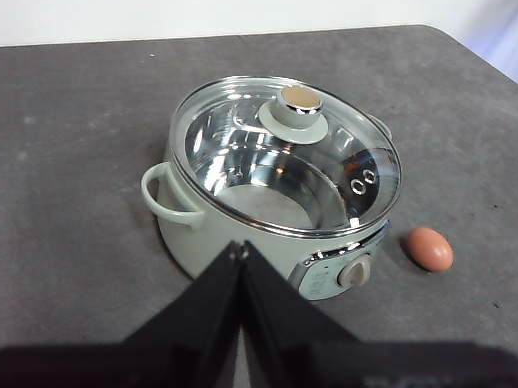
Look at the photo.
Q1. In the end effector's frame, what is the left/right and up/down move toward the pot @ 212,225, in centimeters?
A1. left: 2.3 centimeters; down: 11.5 centimeters

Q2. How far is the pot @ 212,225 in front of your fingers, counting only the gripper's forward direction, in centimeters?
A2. 23.4 centimeters

